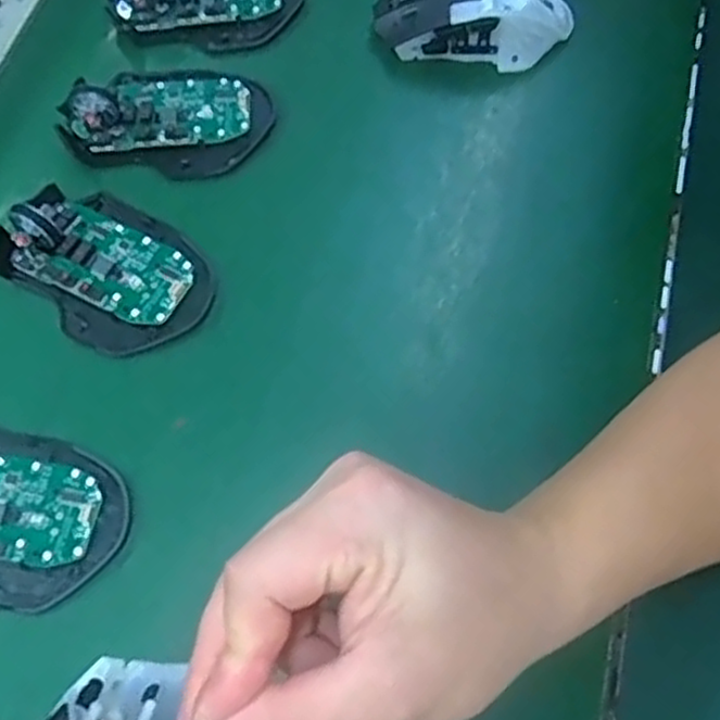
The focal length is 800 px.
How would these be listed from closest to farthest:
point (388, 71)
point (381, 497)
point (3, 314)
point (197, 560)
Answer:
point (381, 497), point (197, 560), point (3, 314), point (388, 71)

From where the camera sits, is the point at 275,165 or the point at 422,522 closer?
the point at 422,522

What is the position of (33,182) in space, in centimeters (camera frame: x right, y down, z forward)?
(-17.9, -9.7, 43.9)

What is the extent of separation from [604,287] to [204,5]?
0.958 ft

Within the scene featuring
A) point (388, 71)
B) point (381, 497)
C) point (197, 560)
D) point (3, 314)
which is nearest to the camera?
point (381, 497)

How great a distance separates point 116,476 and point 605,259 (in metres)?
0.268

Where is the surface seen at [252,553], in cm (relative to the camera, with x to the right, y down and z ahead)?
(-3.2, 5.7, 23.8)

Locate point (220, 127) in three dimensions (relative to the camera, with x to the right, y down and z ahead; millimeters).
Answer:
(-78, -131, 446)

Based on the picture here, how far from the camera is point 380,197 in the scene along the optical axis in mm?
440

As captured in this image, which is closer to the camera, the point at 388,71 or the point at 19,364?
the point at 19,364

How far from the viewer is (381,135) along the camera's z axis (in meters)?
0.451

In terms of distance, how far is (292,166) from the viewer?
44.6 cm

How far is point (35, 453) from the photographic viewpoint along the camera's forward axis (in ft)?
1.250

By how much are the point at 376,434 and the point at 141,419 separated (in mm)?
113

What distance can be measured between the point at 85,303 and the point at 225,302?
0.231 feet

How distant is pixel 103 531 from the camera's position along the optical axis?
36.7 centimetres

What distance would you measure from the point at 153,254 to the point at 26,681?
0.206m

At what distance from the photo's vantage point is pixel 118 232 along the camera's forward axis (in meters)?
0.423

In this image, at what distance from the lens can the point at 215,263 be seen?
1.382 feet

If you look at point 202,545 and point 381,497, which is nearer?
point 381,497

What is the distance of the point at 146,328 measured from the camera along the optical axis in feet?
1.323

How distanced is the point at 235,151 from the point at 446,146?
11.9 centimetres

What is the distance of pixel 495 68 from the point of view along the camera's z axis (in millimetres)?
466
